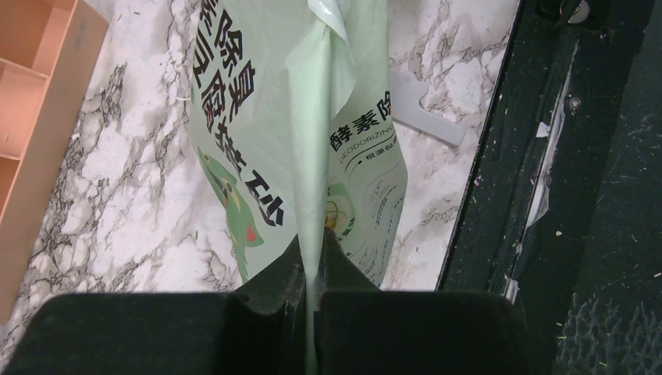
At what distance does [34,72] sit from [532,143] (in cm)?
48.1

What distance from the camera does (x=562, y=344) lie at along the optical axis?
1.074ft

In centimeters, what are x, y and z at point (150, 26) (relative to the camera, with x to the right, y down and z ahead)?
(-19.5, -17.5, 35.5)

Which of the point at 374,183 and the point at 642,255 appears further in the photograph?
the point at 642,255

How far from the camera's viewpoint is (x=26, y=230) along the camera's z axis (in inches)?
12.84

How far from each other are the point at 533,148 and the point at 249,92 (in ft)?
1.03

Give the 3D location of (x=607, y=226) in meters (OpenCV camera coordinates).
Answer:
(0.275, 0.036, 0.336)

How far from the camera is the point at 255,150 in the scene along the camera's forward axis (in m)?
0.15

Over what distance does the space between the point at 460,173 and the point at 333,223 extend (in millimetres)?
226

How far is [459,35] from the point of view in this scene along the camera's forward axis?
1.161 ft

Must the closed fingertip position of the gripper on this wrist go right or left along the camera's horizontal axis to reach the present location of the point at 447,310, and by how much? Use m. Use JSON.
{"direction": "right", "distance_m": 0.019}

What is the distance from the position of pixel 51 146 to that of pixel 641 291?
599 mm

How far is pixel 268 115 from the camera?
0.13 meters

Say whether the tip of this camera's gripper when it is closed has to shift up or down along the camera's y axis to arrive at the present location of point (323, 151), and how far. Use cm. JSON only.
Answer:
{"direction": "up", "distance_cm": 3.1}

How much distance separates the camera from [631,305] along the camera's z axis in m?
0.33

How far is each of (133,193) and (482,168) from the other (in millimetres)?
356

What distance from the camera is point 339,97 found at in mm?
109

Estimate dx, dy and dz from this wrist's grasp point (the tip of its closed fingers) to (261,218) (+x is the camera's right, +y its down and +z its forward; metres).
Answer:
(-0.027, -0.006, 0.013)

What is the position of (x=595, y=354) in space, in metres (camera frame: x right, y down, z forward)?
(0.255, 0.159, 0.327)

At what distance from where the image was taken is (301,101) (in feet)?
0.34

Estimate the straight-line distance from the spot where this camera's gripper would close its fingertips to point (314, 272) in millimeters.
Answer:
55

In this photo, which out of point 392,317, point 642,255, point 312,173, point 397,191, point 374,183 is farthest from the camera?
point 642,255

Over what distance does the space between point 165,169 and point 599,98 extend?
45.3cm

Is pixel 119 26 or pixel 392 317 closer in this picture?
pixel 392 317

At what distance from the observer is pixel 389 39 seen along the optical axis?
35.4 cm

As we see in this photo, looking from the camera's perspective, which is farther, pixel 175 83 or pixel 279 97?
pixel 175 83

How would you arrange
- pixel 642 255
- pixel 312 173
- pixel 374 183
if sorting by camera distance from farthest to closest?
1. pixel 642 255
2. pixel 374 183
3. pixel 312 173
